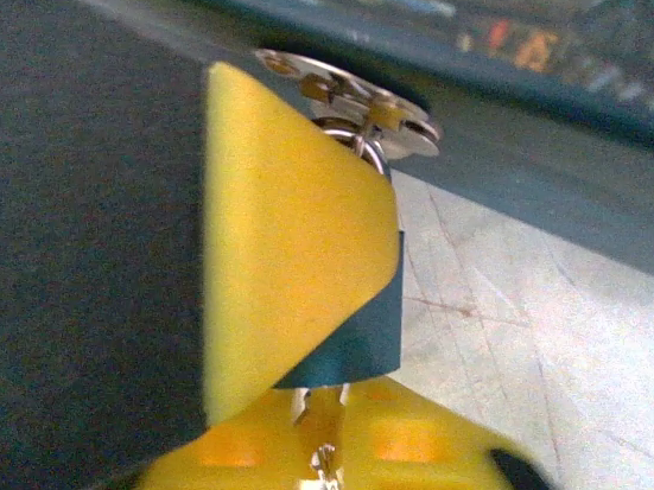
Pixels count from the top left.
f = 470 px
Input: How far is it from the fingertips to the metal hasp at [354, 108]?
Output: about 5.8 centimeters
